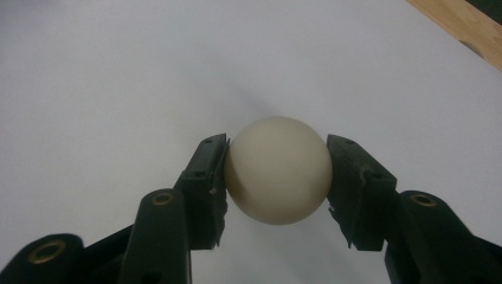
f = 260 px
The ball at column 278, row 169 — how wide is it in reality? -> Roughly 0.037 m.
